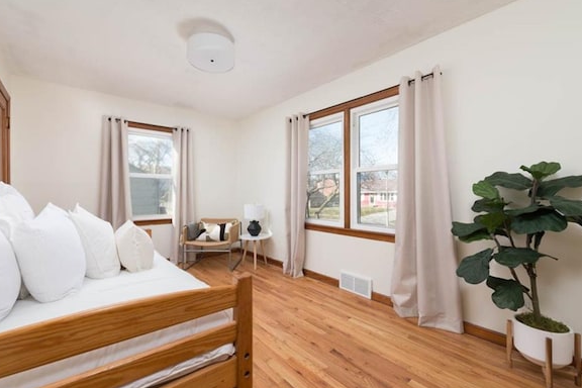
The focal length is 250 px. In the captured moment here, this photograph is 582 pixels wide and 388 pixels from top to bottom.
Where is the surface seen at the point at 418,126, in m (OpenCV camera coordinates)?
(1.12, -0.59, 2.27)

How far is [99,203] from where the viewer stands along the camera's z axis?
336cm

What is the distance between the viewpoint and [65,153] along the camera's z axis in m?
3.14

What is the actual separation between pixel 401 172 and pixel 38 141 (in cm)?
416

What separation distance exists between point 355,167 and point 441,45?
4.39 feet

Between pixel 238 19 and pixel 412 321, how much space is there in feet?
9.53

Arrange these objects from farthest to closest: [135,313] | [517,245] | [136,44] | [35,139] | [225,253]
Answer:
[225,253], [35,139], [136,44], [517,245], [135,313]

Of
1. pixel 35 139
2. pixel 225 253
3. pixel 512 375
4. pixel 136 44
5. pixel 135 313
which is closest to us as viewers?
pixel 135 313

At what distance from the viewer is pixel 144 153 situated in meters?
3.81

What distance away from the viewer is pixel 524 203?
1.87 metres

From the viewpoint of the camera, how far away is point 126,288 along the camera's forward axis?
1.39 meters

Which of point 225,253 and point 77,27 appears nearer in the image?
point 77,27

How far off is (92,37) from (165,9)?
2.85ft

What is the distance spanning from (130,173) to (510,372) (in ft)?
14.8

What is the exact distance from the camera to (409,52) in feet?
7.96

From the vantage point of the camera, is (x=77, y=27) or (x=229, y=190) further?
(x=229, y=190)

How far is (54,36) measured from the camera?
7.00 ft

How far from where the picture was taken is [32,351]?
0.73m

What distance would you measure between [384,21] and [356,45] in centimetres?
35

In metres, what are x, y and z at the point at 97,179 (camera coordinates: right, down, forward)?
(-2.66, -0.20, 3.38)

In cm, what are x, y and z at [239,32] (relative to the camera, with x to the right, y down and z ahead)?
(-44, -136, 212)

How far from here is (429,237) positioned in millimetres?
2235

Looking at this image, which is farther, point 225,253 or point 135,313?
point 225,253
